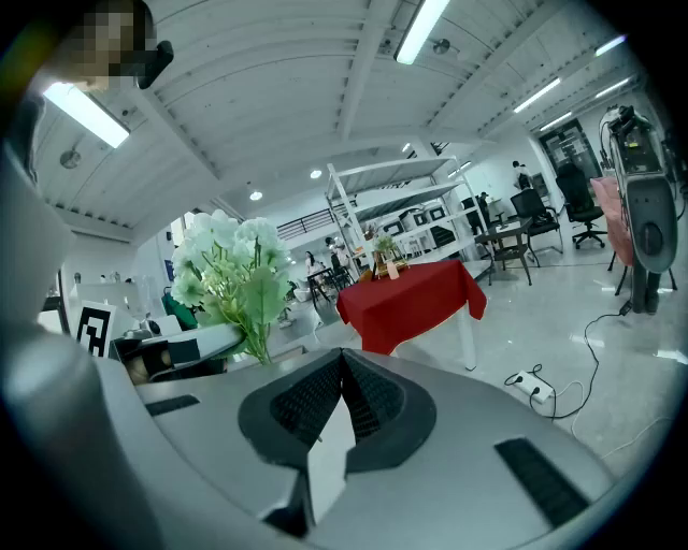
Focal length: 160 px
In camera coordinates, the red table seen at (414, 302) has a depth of 0.73 m.
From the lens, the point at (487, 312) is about 1.38 m away.
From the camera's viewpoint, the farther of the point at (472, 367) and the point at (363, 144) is the point at (363, 144).
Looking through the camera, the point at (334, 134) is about 2.05 m away.
